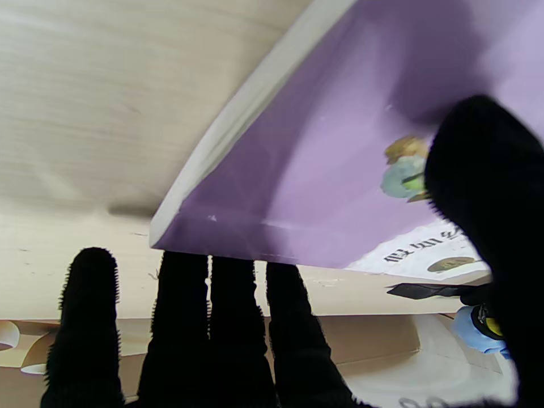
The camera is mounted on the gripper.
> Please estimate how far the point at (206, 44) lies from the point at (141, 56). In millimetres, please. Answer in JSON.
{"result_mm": 15}
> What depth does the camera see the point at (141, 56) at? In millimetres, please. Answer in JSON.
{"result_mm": 69}
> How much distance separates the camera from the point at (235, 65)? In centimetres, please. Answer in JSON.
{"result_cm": 7.3}
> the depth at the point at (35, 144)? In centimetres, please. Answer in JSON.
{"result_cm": 9.3}
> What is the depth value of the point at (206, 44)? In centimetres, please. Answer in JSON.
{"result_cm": 6.8}
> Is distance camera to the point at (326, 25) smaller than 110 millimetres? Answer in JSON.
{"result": true}
